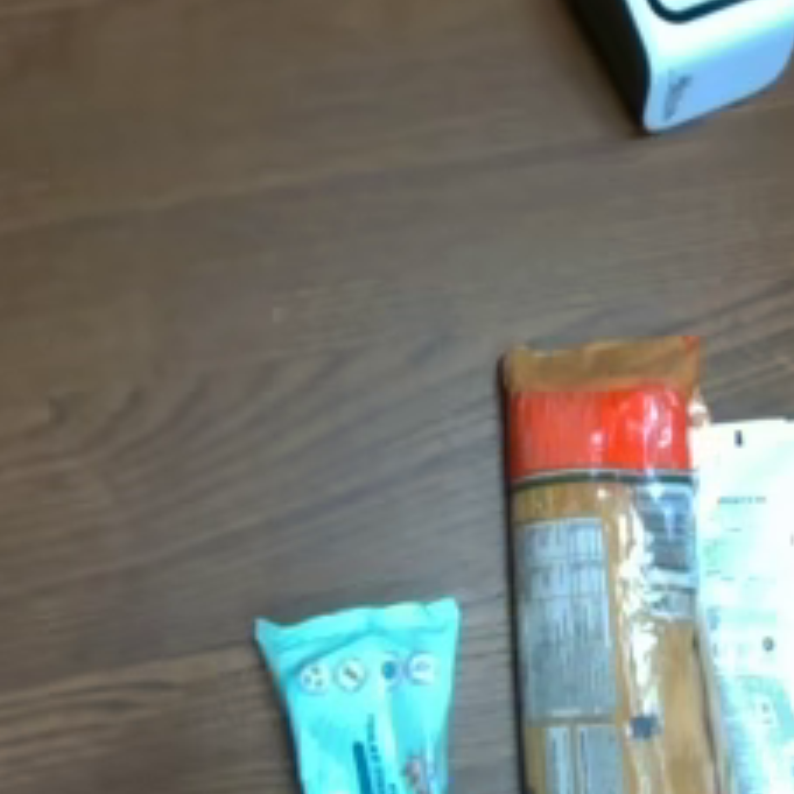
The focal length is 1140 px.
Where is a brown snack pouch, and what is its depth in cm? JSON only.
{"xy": [617, 746], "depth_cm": 45.3}
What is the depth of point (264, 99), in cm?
57.9
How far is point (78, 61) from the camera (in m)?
0.575
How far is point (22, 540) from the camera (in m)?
0.494
